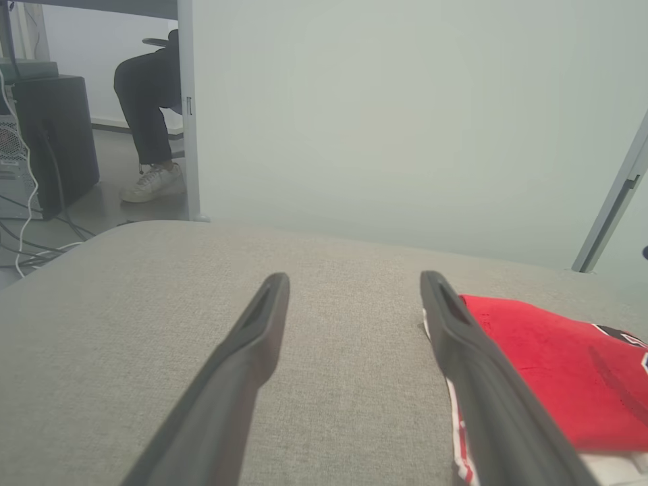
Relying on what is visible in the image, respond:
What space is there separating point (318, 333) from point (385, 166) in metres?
0.547

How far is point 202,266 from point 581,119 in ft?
2.640

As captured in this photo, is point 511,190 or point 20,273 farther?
point 20,273

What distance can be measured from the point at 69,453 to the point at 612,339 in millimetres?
394

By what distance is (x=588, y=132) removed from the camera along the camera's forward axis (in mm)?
668

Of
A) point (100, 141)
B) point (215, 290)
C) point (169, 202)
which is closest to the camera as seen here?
point (215, 290)

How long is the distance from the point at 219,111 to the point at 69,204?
1065mm

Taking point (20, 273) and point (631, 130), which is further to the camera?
point (20, 273)

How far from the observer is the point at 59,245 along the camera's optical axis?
1.169m

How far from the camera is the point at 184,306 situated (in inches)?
12.44

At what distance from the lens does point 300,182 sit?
0.795m

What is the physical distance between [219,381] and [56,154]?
1.606 meters

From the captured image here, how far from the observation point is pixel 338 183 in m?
0.784

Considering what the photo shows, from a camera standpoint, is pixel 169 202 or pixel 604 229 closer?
pixel 604 229

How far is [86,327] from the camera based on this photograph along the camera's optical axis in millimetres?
288

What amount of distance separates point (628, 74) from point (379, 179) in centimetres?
56.6

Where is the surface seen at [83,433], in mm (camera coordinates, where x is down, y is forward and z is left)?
(115, 205, 146)

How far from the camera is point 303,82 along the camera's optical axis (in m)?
0.704

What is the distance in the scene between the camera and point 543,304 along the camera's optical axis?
0.367 m

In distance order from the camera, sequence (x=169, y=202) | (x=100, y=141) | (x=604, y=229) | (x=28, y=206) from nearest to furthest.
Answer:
(x=604, y=229)
(x=28, y=206)
(x=169, y=202)
(x=100, y=141)

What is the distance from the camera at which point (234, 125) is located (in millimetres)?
760

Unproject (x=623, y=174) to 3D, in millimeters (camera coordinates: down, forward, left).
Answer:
(-165, 694, -705)

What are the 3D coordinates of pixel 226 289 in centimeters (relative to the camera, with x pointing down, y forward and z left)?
(4.7, 34.5, 9.7)
